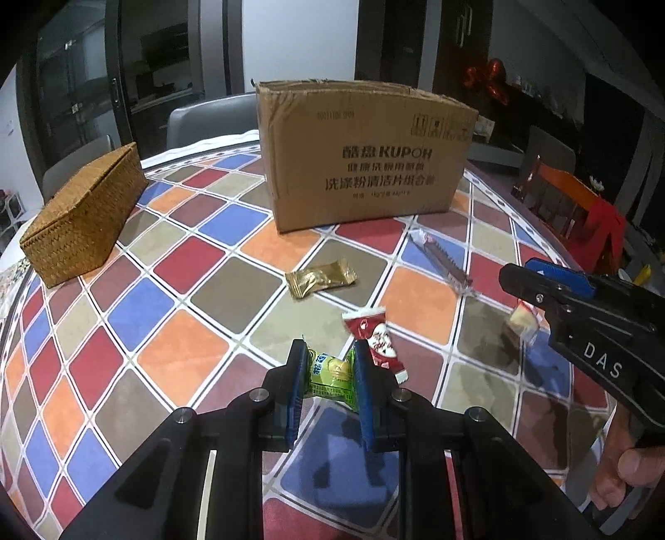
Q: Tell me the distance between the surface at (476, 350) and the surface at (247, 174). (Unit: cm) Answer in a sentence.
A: In the real scene, the surface at (476, 350) and the surface at (247, 174) are separated by 39.8 cm, point to point.
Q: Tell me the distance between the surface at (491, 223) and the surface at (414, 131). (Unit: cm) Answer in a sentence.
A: In the real scene, the surface at (491, 223) and the surface at (414, 131) are separated by 19.3 cm, point to point.
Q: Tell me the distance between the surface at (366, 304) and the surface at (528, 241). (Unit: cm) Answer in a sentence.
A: In the real scene, the surface at (366, 304) and the surface at (528, 241) are separated by 28.6 cm, point to point.
